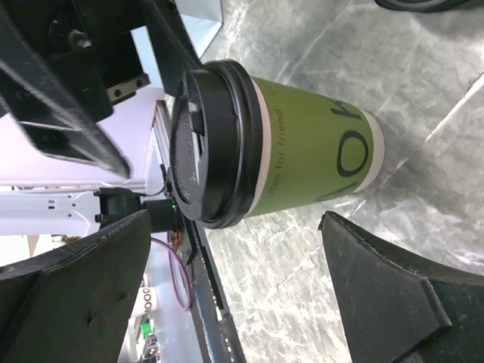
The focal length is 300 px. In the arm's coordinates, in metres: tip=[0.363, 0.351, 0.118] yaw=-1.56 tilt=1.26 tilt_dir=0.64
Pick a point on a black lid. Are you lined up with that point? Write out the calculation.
Black lid: pixel (215, 147)
Where the gripper would land if it went straight down: (237, 216)
Offset right in the image: about 0.017 m (as if seen from straight overhead; perspective puts the point's pixel left of the landing spot)
Offset up in the image: about 0.032 m
Image right, in the arm's axes = (cos(yaw), sin(yaw)) = (cos(-1.56), sin(-1.56)) = (0.011, -1.000)
Image up, in the arm's axes = (-sin(yaw), cos(yaw)) = (1.000, 0.011)
Move = offset right * image right + offset up * image up = 0.017 * (0.011, -1.000) + 0.032 * (1.000, 0.011) = (0.032, -0.017) m
Goal = tip + move = (0.363, 0.351) + (0.032, -0.017) = (0.395, 0.334) m
Length of the move = sqrt(0.032^2 + (-0.017)^2) = 0.036 m
Lined up (within 0.02 m)? 0.036 >= 0.02, so no
